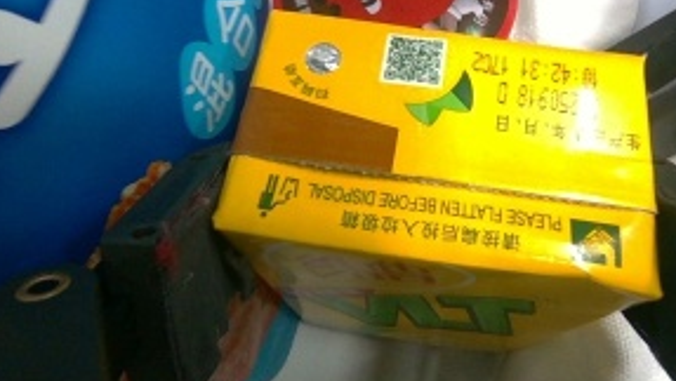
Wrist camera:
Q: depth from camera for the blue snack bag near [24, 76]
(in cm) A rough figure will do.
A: 6 cm
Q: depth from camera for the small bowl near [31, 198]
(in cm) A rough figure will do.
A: not in this picture
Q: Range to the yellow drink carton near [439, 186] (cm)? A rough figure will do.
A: 7 cm
